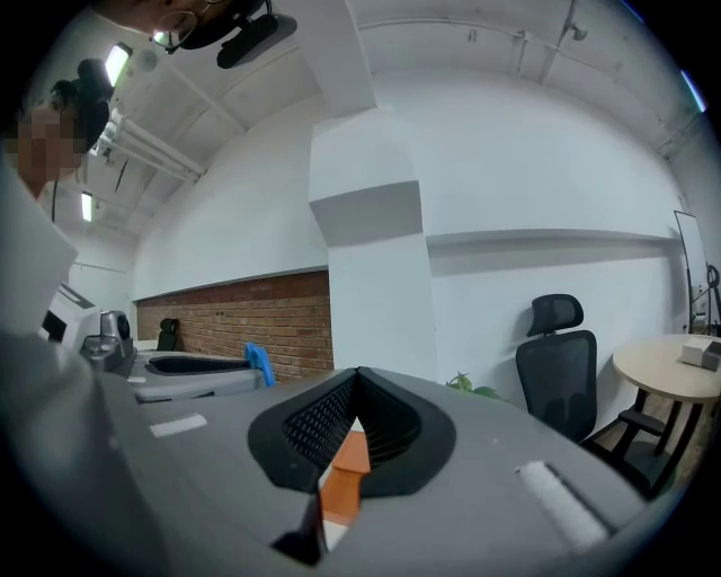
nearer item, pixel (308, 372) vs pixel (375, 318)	pixel (375, 318)
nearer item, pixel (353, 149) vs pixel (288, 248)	pixel (353, 149)
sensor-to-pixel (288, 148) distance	0.948 metres
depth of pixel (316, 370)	0.889 metres
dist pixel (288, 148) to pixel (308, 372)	1.490 metres
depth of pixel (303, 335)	0.925 metres
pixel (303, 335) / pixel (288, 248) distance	0.489 metres
